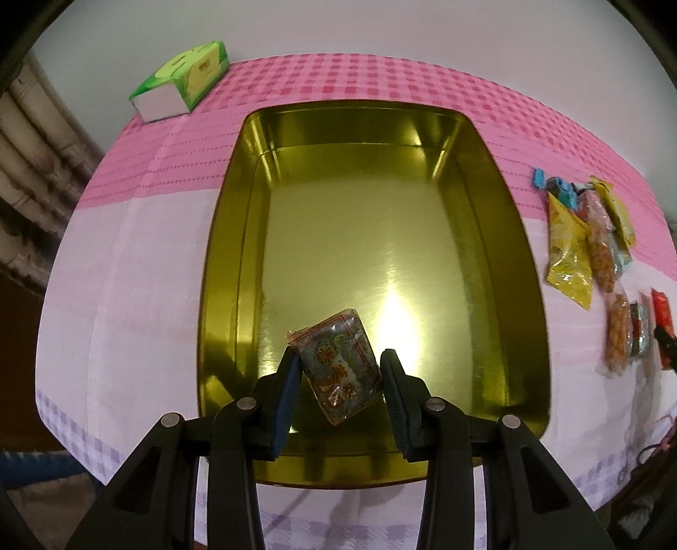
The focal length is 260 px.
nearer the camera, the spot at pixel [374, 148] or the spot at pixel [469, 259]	the spot at pixel [469, 259]
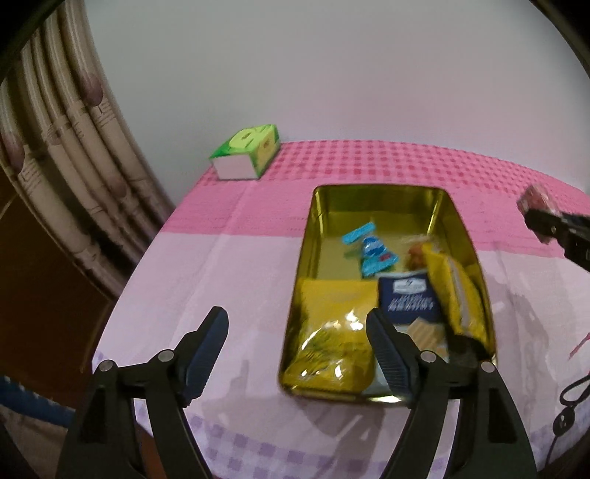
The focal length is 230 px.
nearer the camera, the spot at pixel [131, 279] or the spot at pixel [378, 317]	the spot at pixel [378, 317]
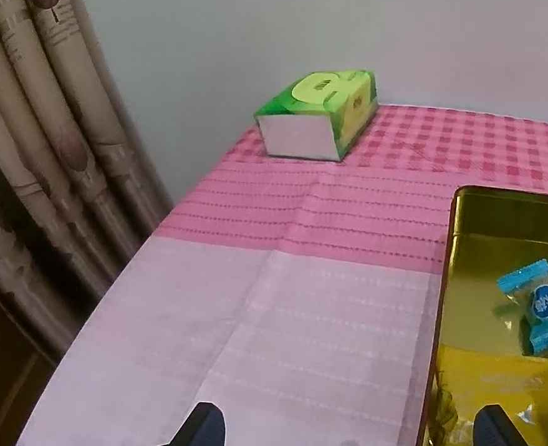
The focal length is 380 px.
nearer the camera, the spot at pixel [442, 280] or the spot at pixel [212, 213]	the spot at pixel [442, 280]
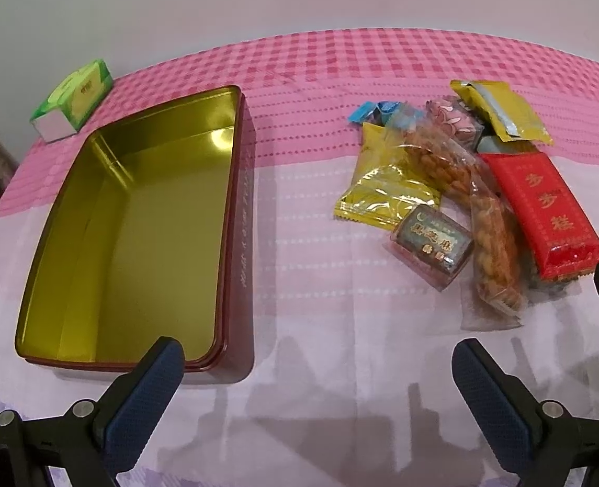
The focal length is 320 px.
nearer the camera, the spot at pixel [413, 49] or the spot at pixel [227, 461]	the spot at pixel [227, 461]
